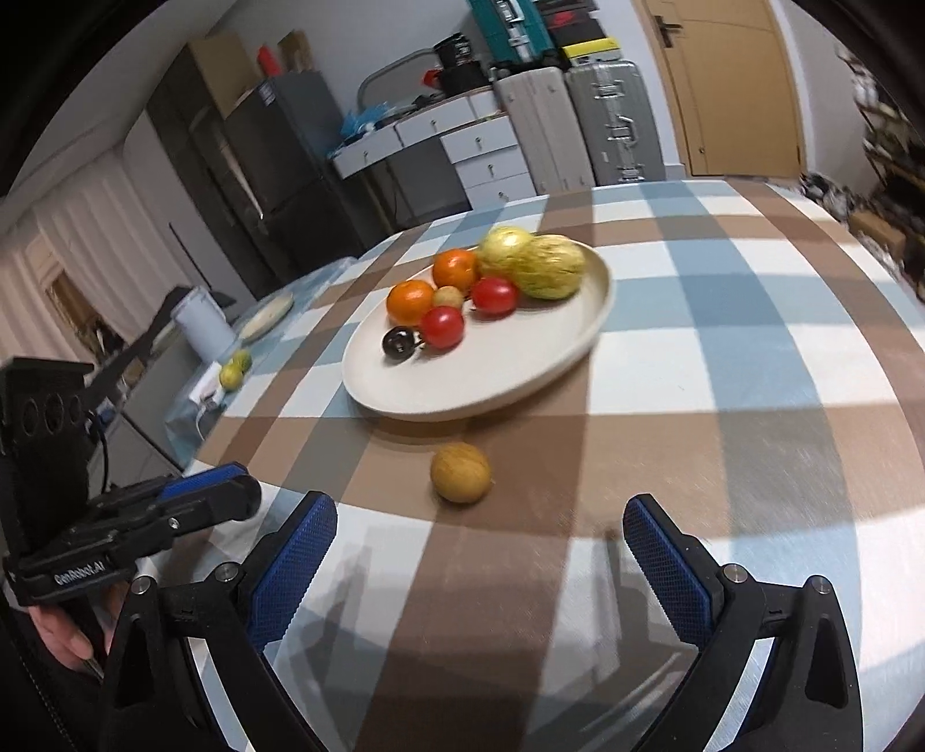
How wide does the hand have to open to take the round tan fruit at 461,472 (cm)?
2.9 centimeters
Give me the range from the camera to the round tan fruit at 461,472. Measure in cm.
15.6 centimeters
